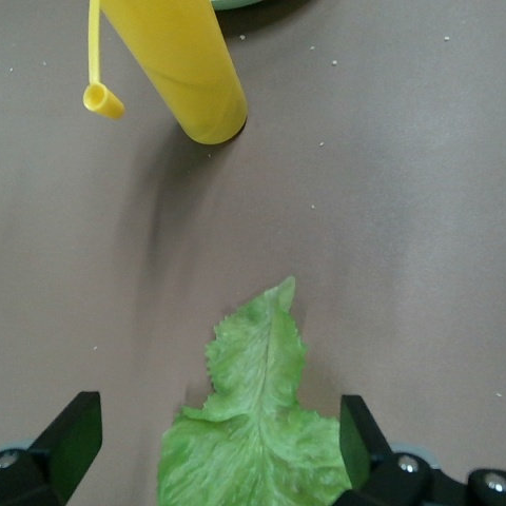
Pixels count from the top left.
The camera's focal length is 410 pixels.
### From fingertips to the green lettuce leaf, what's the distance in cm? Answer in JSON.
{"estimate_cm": 7.1}

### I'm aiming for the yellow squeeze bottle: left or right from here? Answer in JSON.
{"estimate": "left"}

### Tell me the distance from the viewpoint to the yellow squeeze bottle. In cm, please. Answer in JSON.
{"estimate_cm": 18.1}

